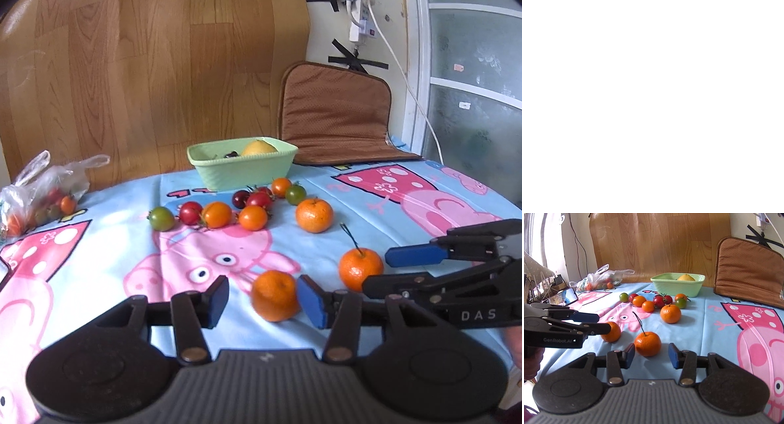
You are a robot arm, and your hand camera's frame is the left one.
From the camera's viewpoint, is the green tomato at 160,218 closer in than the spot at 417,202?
yes
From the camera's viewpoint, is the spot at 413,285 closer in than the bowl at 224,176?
yes
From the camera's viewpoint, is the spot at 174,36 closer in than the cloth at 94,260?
no
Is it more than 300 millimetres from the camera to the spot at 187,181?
yes
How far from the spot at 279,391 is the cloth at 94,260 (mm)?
roughly 259 millimetres
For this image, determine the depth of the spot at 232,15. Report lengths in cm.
roughly 38.7 centimetres
